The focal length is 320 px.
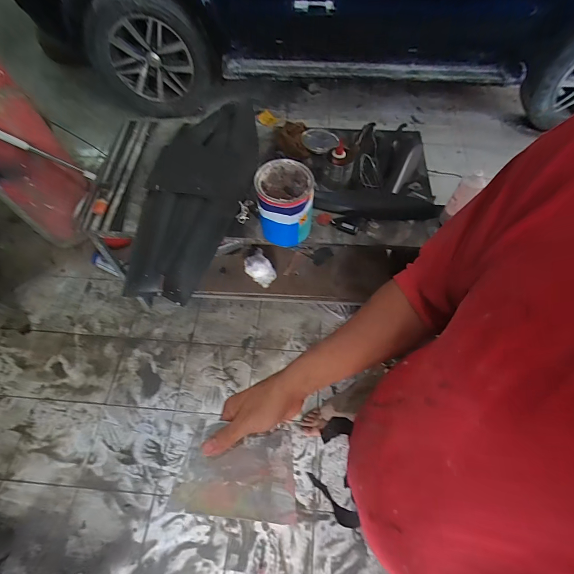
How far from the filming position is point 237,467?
38.5 cm

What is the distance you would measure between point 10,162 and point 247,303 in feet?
4.587

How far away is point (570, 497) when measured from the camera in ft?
0.571

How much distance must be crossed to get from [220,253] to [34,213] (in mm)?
1186

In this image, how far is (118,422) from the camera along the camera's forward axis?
1.454 meters

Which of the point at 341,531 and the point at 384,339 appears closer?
the point at 384,339

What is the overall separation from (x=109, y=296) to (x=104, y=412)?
2.282 ft

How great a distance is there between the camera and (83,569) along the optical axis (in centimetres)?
119.5

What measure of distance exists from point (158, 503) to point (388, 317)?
1341 millimetres

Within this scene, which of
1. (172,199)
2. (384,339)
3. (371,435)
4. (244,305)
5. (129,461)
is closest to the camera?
(371,435)

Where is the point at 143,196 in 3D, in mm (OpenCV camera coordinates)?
(-557, -351, 1250)

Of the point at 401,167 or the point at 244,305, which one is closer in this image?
the point at 401,167

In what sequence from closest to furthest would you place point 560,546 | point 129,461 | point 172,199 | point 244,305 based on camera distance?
point 560,546
point 172,199
point 129,461
point 244,305

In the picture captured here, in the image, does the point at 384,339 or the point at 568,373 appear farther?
the point at 384,339

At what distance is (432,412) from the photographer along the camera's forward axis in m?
0.277

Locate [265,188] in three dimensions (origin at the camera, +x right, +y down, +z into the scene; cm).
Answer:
(-6.9, -31.6, 104.1)

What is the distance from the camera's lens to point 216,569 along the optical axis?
3.804ft

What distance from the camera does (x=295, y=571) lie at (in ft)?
3.750

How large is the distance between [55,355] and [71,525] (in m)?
0.782

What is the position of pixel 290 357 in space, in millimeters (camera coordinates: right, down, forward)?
(15, 339, 1552)

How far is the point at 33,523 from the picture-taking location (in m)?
1.279

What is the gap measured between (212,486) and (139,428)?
1261mm

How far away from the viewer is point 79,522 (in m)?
1.254
